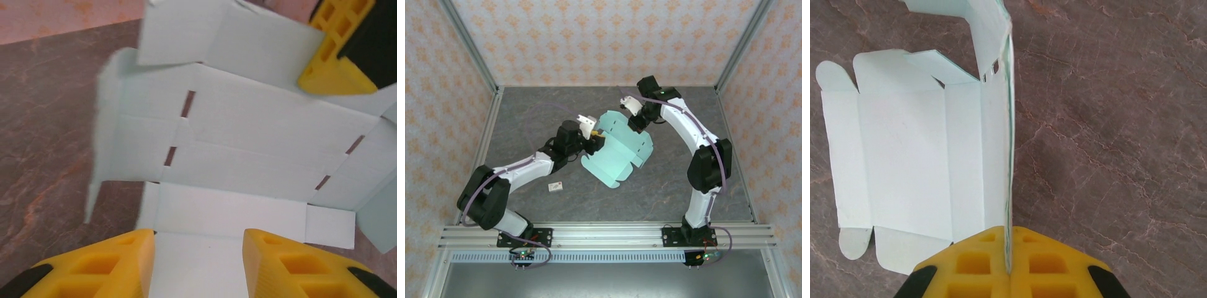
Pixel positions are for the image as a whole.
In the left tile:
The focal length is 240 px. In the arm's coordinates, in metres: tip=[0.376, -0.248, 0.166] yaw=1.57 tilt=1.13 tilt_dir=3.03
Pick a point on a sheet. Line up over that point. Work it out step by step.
Sheet: pixel (260, 143)
Spot straight below the gripper: (162, 292)
Gap right in the picture ≈ 0.055 m
Gap up in the picture ≈ 0.086 m
Picture right, in the arm's axes = (cos(yaw), sin(yaw)) = (cos(1.57), sin(1.57)) = (0.001, 1.000)
Picture up, in the arm's axes = (-sin(yaw), cos(yaw)) = (-1.000, 0.001)
Move = gap right * picture right + gap up * picture up = 0.055 * (0.001, 1.000) + 0.086 * (-1.000, 0.001) = (-0.086, 0.055) m
Target = tip + move = (0.376, -0.248) + (-0.086, 0.055) = (0.290, -0.193) m
Distance to move = sqrt((-0.086)^2 + 0.055^2) = 0.102 m
Lined up to begin with (within 0.02 m)? 0.102 >= 0.02, so no
